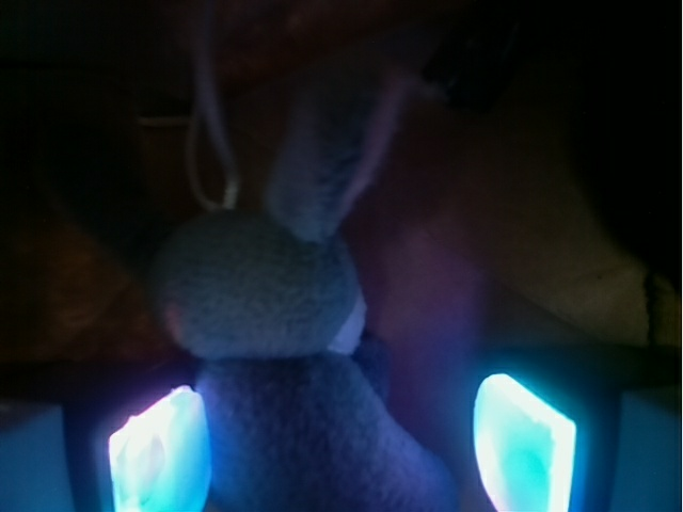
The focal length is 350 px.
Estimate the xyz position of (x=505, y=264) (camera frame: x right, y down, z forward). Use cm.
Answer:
(3.5, 0.1, 6.6)

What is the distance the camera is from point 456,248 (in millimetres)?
69

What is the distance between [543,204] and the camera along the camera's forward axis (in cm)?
6.3

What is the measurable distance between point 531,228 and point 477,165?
16 mm

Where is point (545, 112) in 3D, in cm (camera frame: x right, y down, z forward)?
(4.0, -2.7, 6.2)

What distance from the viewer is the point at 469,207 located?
2.67 inches

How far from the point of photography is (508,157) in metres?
0.064

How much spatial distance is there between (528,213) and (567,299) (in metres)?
0.017

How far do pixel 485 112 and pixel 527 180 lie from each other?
15 mm

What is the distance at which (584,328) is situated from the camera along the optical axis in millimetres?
62

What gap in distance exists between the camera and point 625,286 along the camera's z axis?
2.33 inches

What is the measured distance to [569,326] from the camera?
6.3cm

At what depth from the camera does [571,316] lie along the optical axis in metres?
0.063
